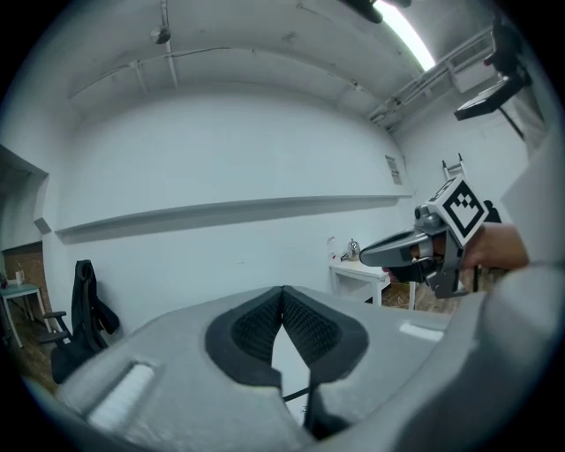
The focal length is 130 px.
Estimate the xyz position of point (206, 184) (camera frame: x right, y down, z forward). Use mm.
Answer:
(-584, -299, 919)

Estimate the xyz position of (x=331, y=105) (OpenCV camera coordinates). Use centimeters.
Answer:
(75.8, -183.4, 158.6)

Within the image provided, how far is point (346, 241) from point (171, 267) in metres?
1.751

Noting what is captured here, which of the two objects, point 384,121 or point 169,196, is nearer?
point 169,196

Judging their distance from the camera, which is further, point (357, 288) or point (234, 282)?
point (357, 288)

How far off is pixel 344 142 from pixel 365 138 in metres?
0.623

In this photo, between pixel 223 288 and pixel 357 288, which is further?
pixel 357 288

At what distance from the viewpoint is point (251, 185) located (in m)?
1.029

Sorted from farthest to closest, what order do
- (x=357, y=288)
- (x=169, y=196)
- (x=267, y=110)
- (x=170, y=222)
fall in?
(x=357, y=288), (x=267, y=110), (x=170, y=222), (x=169, y=196)

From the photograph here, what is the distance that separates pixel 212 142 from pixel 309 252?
135.4 centimetres

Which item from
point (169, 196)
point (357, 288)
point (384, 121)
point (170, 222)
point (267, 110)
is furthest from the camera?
point (384, 121)

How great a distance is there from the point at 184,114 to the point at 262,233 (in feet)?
4.661

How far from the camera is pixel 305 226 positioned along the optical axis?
1302 mm

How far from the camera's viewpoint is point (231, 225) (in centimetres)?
109.3

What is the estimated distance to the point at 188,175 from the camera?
0.882 m

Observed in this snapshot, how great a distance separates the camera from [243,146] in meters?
1.052

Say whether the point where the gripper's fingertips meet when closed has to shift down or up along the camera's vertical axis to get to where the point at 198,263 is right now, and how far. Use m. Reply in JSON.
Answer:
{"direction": "down", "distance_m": 0.271}

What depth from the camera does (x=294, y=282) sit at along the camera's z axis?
3.891 ft

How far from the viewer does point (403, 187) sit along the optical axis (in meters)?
1.941

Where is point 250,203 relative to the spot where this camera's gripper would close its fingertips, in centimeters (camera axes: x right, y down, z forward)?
(-28.3, -22.9, 100.6)

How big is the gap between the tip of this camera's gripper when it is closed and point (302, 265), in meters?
1.193

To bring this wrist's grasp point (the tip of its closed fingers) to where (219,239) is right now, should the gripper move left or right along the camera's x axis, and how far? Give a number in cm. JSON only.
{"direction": "left", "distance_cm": 53.3}

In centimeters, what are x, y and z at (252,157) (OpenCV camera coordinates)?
(-26.2, -57.3, 106.4)

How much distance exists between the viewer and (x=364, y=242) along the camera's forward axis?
1540 millimetres

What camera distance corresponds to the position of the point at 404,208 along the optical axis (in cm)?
205.0

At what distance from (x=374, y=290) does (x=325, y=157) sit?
1345 mm

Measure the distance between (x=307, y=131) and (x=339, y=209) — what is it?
3.157ft
